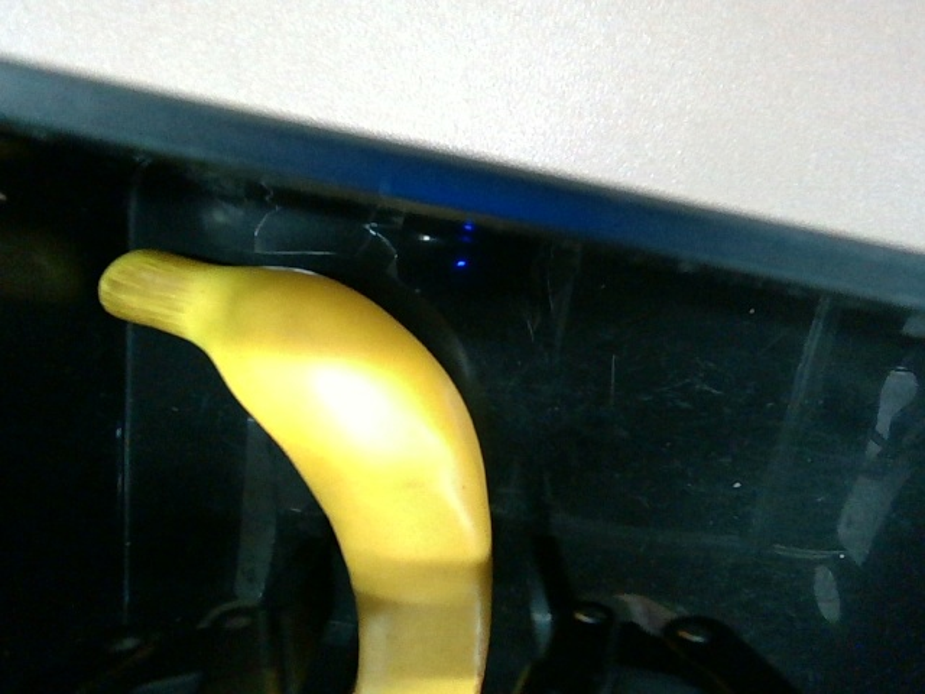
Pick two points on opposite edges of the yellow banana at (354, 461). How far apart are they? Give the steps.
Real size ~ 10.9 cm
Opposite edges: (227, 266), (485, 660)
Size in the image = sqrt((485 - 227)**2 + (660 - 266)**2) = 471 px
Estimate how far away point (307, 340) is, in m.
0.113
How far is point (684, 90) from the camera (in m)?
0.128
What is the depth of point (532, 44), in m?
0.126
